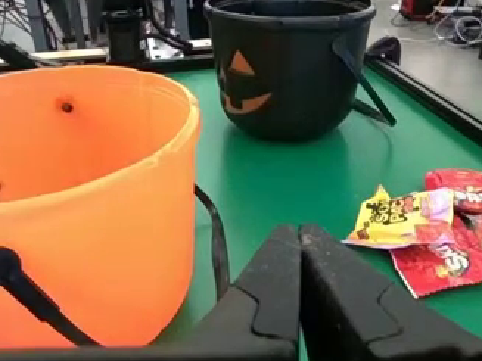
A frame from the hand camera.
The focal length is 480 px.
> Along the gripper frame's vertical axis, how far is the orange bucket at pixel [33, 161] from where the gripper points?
Down by 5.5 cm
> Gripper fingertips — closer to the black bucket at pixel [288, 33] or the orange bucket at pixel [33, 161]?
The orange bucket
